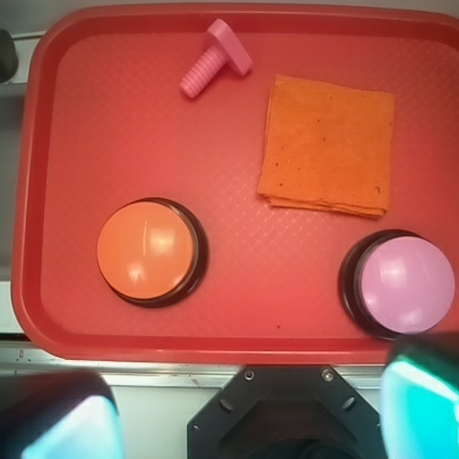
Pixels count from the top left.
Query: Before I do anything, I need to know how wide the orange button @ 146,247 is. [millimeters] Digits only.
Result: 74
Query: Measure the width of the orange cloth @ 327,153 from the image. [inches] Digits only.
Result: 4
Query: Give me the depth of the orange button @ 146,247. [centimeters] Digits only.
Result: 26
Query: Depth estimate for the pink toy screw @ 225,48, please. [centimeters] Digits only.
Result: 28
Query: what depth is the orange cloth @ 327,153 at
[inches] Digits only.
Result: 11
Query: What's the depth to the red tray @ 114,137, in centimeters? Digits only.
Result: 30
